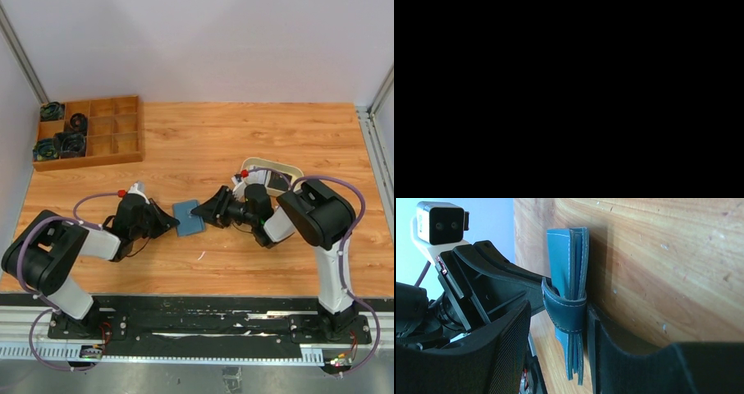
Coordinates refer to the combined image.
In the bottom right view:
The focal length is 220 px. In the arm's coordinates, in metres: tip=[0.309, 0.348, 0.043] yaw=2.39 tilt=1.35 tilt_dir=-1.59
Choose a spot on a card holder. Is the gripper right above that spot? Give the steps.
Card holder: at (569, 263)
Where the gripper would land: (591, 303)
Offset right in the picture ≈ 0.017 m (as if seen from straight overhead; perspective puts the point's pixel left of the landing spot)
Offset up in the picture ≈ 0.028 m
Picture right, in the arm's axes = (cos(yaw), sin(yaw)) = (cos(2.39), sin(2.39)) = (-0.731, 0.683)
Picture up, in the arm's axes = (-sin(yaw), cos(yaw)) = (-0.683, -0.731)
Move = offset right × picture right + offset up × picture up = 0.017 × (-0.731, 0.683) + 0.028 × (-0.683, -0.731) = (-0.032, -0.009) m
New position = tip + move = (0.309, 0.348) + (-0.032, -0.009) = (0.277, 0.339) m
Length of the move = √((-0.032)² + (-0.009)²) = 0.033 m
Lined up (within 0.02 m)? 0.033 ≥ 0.02, so no
